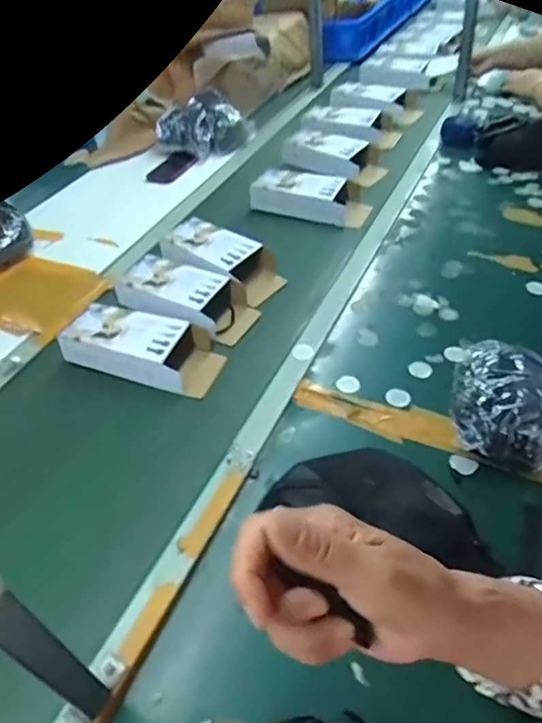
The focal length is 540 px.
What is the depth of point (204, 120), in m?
1.380
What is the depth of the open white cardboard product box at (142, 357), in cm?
86.9
